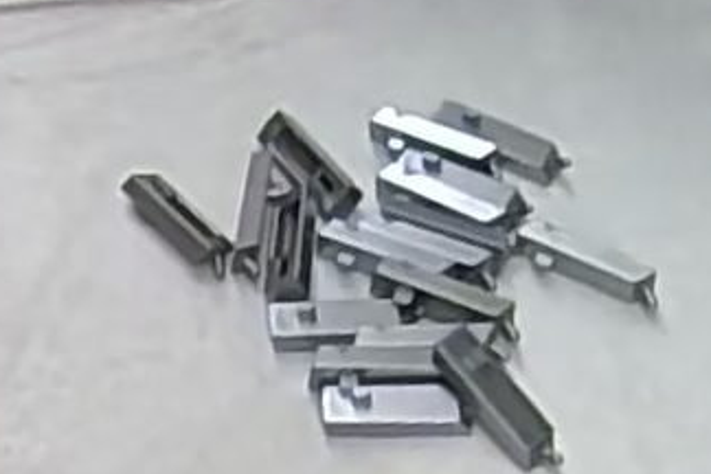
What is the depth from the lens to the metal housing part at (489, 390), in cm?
24.6
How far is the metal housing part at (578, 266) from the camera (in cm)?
26.7
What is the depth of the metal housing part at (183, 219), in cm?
27.5
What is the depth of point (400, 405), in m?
0.25
